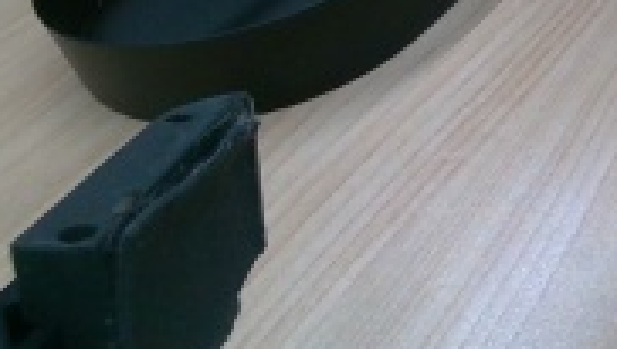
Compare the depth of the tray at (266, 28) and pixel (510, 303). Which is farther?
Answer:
The tray at (266, 28) is the farther one.
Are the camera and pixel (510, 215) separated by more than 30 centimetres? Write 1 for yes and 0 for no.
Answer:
0
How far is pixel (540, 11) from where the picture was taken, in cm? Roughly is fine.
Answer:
It's 23 centimetres away.
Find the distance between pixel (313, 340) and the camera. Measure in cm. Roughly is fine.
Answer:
Estimated at 17 centimetres.
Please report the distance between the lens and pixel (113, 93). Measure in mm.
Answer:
Somewhere near 251 millimetres.
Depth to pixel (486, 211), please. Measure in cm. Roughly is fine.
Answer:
Roughly 18 centimetres.
